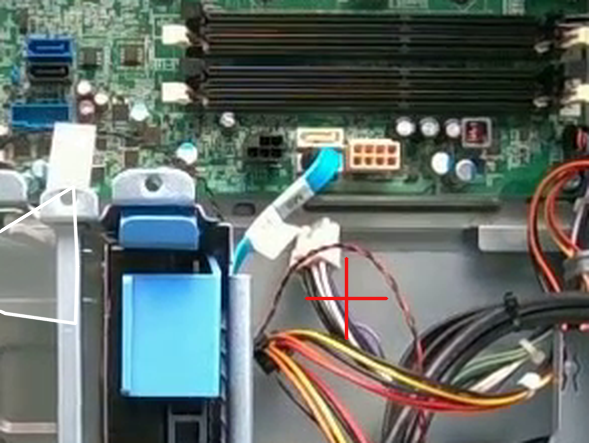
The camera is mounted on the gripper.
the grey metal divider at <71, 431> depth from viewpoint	16.3 cm
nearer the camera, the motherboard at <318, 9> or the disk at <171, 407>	the disk
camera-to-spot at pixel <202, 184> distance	30.7 cm
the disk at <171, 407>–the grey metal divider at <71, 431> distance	2.2 cm
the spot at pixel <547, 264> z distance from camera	31.1 cm
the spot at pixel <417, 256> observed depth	33.3 cm
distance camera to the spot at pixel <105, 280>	16.7 cm
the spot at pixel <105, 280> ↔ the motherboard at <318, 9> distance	18.5 cm
